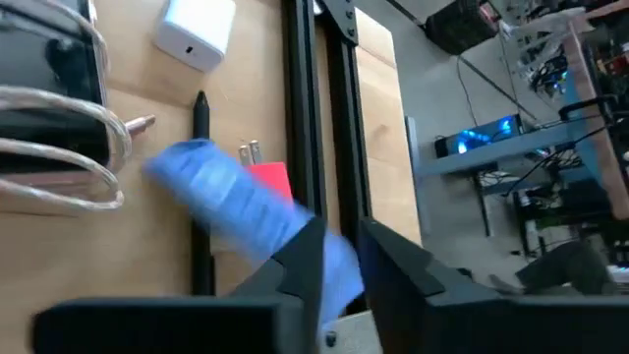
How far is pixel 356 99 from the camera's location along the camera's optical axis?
293mm

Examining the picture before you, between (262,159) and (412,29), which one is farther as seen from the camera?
(412,29)

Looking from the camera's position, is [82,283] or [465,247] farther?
[465,247]

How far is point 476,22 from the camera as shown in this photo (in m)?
2.418

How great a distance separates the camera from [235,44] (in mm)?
239

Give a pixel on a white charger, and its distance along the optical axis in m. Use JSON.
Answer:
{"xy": [197, 29], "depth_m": 0.186}

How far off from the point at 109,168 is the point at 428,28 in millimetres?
2834

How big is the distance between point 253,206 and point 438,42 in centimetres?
286.4

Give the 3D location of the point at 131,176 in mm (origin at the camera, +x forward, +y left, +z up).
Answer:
(170, 99, 1)

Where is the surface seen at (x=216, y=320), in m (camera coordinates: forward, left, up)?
(0.034, 0.011, -0.015)

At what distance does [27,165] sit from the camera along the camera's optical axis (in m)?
0.120

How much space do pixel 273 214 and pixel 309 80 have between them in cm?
13.2

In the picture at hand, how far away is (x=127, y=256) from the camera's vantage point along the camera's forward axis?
16.0 cm

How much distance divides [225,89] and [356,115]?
120 mm

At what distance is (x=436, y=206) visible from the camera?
186.7 centimetres

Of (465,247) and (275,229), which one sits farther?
(465,247)

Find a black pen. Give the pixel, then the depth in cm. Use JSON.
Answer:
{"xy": [201, 128], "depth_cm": 19.6}

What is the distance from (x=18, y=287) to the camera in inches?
5.16

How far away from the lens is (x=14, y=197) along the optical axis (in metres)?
0.136
